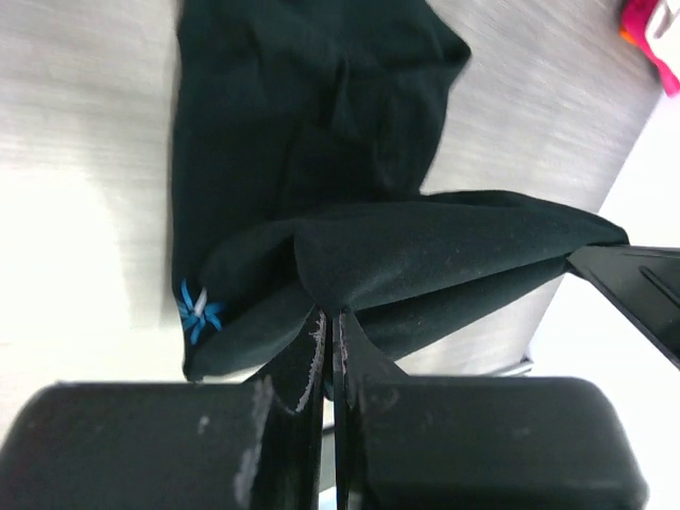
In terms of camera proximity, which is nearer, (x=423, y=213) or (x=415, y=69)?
(x=423, y=213)

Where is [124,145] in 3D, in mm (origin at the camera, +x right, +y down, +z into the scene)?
(-120, -62, 230)

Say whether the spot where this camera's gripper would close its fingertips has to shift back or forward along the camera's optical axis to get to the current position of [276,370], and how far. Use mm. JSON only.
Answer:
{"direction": "back", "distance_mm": 64}

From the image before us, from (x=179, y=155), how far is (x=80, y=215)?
0.211ft

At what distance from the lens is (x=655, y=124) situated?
2.036ft

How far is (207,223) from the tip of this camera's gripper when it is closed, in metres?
0.154

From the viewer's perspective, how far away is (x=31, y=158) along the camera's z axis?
209 mm

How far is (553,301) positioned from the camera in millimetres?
764

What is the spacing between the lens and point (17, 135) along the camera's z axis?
0.202m

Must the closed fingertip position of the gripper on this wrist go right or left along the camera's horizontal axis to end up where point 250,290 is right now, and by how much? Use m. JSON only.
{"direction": "left", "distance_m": 0.060}

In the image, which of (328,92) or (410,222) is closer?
(410,222)

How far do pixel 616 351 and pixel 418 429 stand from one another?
2.683 ft

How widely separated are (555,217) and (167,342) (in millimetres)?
273

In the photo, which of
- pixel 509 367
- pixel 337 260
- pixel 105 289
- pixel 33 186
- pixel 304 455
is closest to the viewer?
pixel 304 455

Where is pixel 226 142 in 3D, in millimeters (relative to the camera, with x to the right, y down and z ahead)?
(-70, -71, 256)

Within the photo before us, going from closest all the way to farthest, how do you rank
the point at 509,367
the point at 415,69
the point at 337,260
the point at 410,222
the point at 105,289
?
the point at 337,260 → the point at 410,222 → the point at 105,289 → the point at 415,69 → the point at 509,367

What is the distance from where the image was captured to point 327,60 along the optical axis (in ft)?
0.862

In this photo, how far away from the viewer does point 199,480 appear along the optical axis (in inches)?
1.15

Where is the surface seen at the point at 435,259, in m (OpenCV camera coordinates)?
(0.042, 0.001, 0.187)

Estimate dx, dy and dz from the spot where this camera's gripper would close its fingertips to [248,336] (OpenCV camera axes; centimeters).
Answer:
(-5.8, 3.4, 12.6)

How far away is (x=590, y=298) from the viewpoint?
718mm

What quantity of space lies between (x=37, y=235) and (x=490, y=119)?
37.3 centimetres

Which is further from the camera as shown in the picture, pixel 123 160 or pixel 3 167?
pixel 123 160

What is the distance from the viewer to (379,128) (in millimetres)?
308

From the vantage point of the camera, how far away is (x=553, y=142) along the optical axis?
0.479m

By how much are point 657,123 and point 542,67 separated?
35.3cm

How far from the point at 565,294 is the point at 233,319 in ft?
2.159
